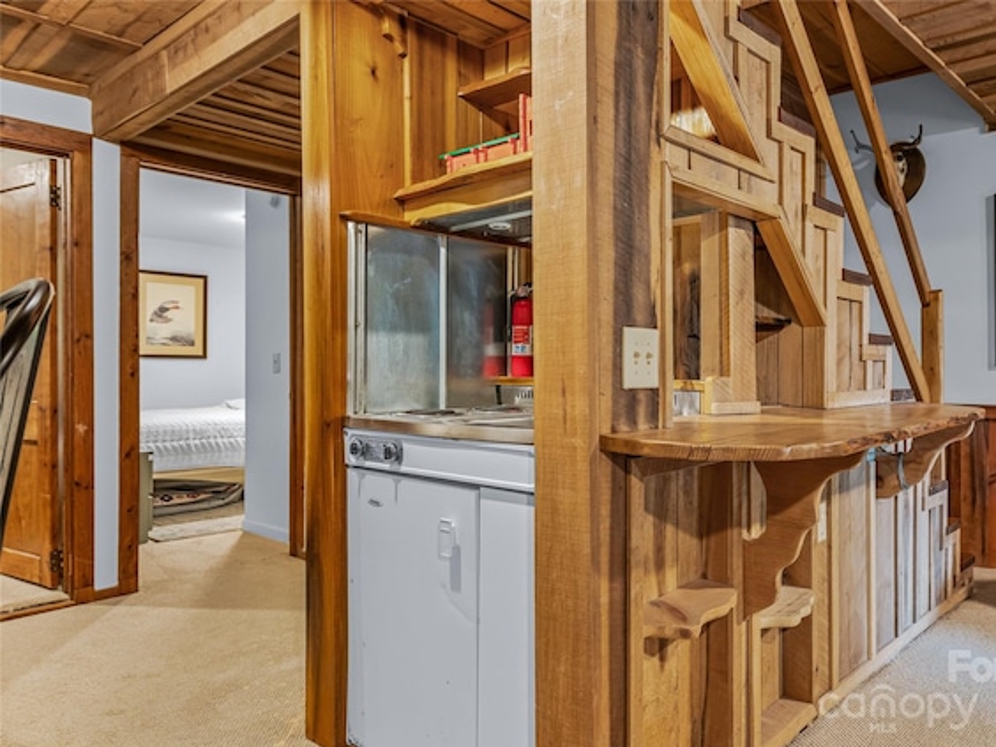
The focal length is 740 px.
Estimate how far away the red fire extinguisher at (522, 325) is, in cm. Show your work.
Endpoints: (521, 285), (520, 378)
Actual size ≈ 30.3 cm
Apparent size = √((521 - 520)² + (378 - 285)²) = 93 px
Distance from the camera = focal length · actual size / apparent size = 740 · 30.3 / 93 = 241.1 cm
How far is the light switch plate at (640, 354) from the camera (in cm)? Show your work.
Endpoints: (641, 327), (640, 389)
Actual size ≈ 11.7 cm
Apparent size = √((641 - 640)² + (389 - 327)²) = 62 px
Distance from the camera = focal length · actual size / apparent size = 740 · 11.7 / 62 = 139.6 cm
